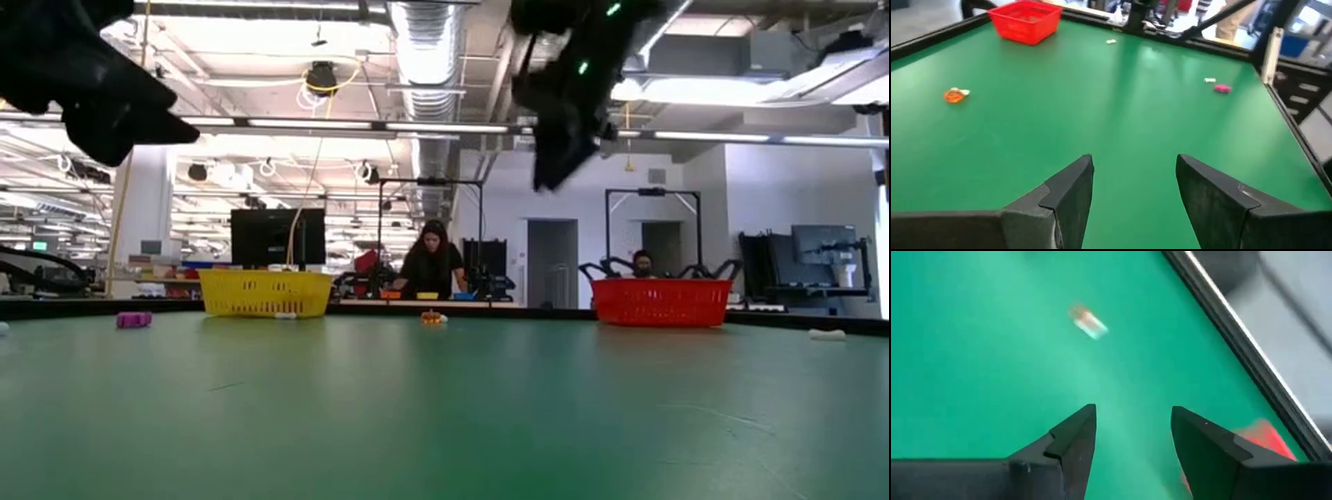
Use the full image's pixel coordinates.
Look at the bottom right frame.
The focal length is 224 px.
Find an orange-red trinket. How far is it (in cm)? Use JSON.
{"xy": [1087, 322], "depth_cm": 27.9}
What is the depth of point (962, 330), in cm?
25.2
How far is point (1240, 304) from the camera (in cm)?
32.9
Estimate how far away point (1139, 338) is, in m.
0.29
